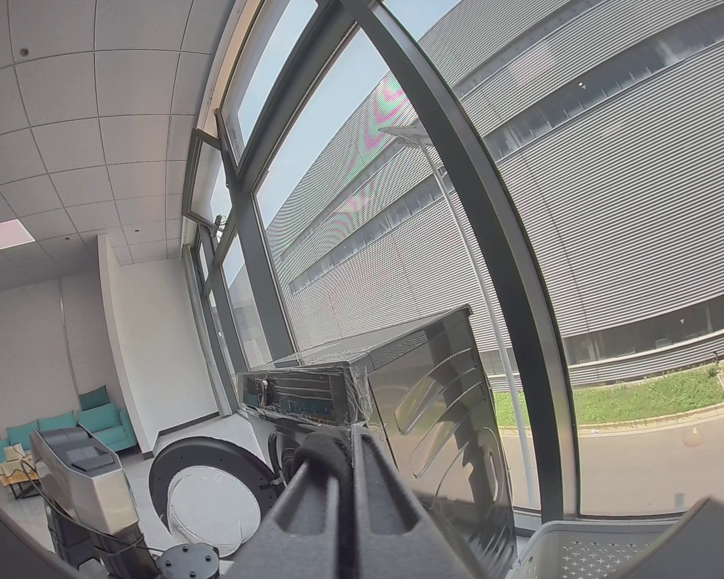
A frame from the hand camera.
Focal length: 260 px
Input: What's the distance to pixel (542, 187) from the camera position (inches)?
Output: 21.8 inches from the camera.
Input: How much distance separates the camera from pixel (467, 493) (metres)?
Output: Estimated at 0.437 metres.
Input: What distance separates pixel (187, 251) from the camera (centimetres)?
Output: 396.6 centimetres or so.
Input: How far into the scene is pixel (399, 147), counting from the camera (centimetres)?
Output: It's roughly 86.5 centimetres from the lens.
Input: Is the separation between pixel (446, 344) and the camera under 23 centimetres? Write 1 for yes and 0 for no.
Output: 0
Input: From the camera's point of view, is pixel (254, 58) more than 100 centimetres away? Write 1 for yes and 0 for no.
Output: 1
